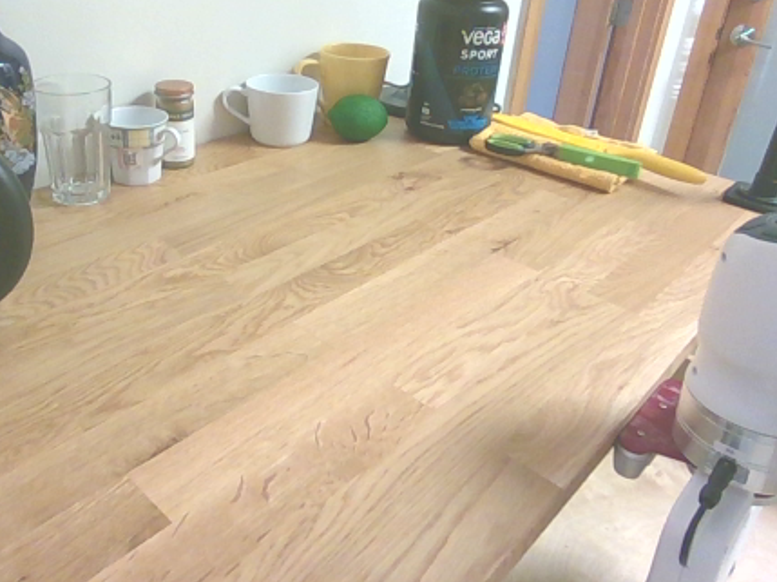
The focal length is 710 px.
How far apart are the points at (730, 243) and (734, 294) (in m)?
0.03
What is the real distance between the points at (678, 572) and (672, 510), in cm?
3.6
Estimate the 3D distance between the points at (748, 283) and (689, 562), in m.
0.18
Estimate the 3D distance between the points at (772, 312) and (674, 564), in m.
0.17
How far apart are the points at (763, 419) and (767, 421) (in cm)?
0.2
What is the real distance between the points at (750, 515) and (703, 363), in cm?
12.2
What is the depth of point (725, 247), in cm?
44.9
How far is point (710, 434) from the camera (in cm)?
46.0
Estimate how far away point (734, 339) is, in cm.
43.6
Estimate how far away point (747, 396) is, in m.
0.44
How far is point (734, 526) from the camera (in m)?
0.44
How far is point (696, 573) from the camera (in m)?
0.43
